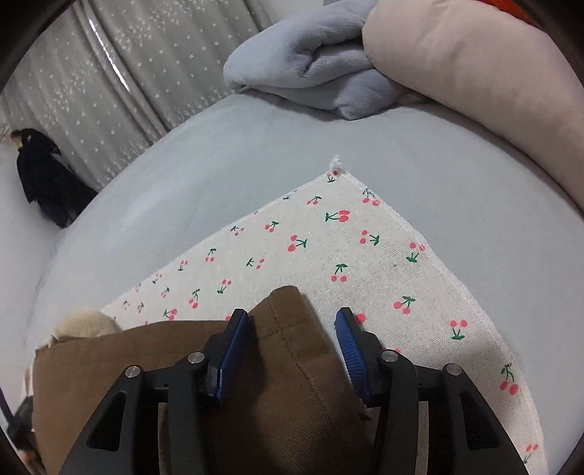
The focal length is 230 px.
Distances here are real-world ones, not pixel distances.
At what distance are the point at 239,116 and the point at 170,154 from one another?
21.0cm

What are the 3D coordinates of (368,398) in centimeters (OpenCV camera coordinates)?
(2.4, 4.6, 6.1)

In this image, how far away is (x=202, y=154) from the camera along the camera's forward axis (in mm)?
377

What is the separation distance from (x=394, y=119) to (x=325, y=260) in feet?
0.750

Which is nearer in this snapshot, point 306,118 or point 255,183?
point 255,183

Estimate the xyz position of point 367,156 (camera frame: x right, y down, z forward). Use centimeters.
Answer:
(7.3, -9.8, 19.9)

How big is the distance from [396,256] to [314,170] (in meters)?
0.128

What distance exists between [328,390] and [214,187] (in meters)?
0.261

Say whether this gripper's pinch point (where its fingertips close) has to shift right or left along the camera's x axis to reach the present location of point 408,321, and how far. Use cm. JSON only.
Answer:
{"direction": "right", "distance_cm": 5.9}

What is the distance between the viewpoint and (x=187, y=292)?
0.560 ft

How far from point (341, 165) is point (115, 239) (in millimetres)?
396

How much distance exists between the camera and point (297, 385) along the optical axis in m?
0.090

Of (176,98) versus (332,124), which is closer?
(332,124)

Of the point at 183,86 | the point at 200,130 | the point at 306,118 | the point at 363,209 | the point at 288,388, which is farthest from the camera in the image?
the point at 183,86

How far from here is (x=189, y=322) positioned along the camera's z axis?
0.442 ft

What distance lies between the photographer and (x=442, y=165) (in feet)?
0.527

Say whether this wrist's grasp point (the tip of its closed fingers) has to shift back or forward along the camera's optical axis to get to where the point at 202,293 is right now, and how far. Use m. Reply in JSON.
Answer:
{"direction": "forward", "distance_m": 0.035}

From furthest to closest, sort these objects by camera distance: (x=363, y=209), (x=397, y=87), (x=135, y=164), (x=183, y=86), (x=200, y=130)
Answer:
(x=183, y=86) > (x=135, y=164) > (x=200, y=130) > (x=397, y=87) > (x=363, y=209)

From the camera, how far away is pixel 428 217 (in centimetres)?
13.5

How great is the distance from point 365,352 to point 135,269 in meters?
0.268

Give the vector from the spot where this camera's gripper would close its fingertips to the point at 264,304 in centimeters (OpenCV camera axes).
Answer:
(-1.8, -0.8, 0.1)

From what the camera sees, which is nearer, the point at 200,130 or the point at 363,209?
the point at 363,209

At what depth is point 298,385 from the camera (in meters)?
0.090

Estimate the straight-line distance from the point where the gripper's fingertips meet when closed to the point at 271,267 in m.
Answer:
0.042

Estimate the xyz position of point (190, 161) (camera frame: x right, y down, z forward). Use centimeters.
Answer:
(-20.2, -18.6, 38.3)

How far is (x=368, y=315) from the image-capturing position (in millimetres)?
113

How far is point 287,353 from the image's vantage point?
105 mm
